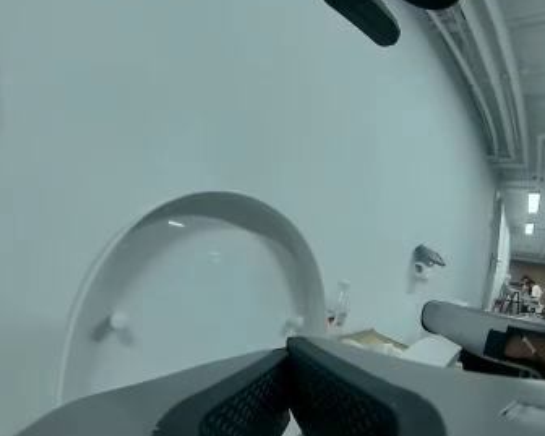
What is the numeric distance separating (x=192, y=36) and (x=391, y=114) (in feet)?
2.783

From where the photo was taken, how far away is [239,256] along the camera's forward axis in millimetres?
322

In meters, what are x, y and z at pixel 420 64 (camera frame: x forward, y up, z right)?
(1.162, 0.913, 0.873)

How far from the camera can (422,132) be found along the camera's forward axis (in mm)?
1139

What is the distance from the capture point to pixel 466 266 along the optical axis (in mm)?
1903

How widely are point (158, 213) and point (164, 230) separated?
2.8 centimetres

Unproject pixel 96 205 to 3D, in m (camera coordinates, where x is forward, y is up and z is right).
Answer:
(0.370, 0.022, -0.303)

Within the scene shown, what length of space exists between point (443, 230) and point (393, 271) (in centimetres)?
72.3

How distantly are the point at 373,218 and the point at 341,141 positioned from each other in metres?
0.319

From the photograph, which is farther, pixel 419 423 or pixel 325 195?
pixel 325 195

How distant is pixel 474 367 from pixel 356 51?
100.7 centimetres

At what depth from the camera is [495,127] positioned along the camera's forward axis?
1.976m

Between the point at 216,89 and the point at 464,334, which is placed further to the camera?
the point at 216,89

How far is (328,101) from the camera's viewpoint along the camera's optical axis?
2.305ft

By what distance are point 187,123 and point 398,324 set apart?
121.8 cm

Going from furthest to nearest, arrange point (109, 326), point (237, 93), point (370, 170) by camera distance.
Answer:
point (370, 170)
point (237, 93)
point (109, 326)

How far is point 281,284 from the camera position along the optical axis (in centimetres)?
36.4

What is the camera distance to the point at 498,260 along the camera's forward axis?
117.92 inches

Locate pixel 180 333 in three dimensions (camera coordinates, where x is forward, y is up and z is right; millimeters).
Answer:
(259, -133, -106)

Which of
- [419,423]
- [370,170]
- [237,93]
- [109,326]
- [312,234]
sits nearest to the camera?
[419,423]

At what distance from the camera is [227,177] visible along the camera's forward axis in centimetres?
52.7

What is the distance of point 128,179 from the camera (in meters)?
0.405

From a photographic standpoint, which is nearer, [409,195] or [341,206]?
[341,206]
